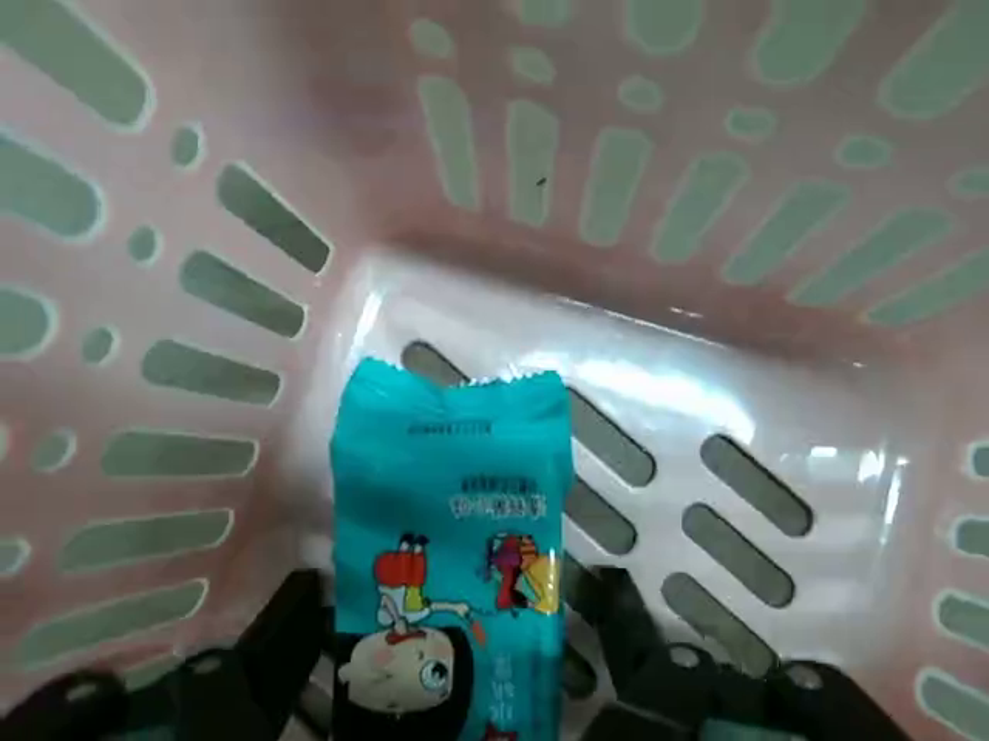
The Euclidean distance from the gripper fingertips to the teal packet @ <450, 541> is 40 millimeters.
